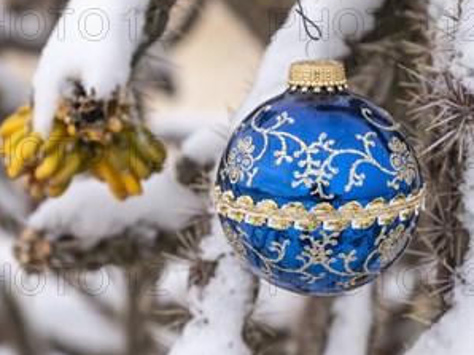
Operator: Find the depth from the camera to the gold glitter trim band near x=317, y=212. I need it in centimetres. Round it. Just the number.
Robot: 47
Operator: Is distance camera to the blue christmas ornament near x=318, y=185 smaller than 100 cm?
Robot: yes
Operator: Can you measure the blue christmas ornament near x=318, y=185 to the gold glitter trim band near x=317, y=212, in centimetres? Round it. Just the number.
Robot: 1
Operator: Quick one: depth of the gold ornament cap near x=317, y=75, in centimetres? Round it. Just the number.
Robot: 49
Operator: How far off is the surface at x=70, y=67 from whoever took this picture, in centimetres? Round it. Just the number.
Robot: 52
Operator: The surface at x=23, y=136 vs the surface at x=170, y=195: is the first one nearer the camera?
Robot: yes
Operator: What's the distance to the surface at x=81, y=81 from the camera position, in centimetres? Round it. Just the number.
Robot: 52
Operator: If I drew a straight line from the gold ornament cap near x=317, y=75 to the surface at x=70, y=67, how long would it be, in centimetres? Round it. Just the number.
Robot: 9
